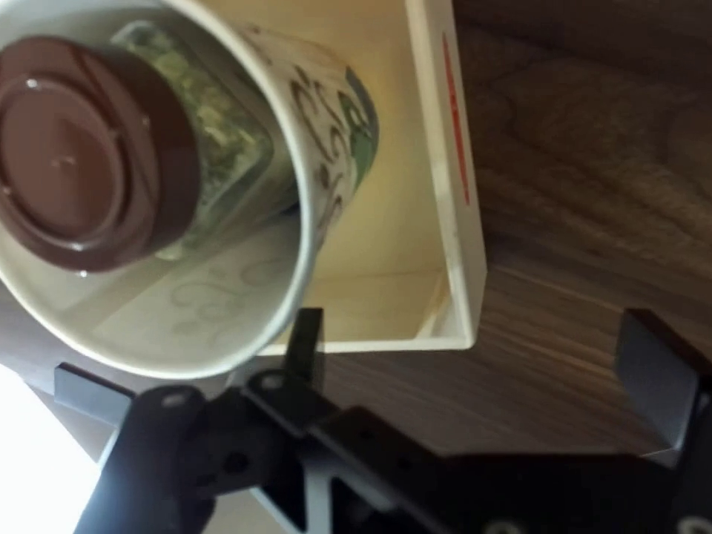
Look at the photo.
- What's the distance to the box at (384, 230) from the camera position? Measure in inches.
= 8.8
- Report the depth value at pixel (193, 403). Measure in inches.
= 4.2
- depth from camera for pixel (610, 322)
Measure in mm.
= 218
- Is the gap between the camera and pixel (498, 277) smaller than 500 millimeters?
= yes
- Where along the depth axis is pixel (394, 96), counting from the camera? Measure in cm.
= 20.4
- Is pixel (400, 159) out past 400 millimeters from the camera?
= no
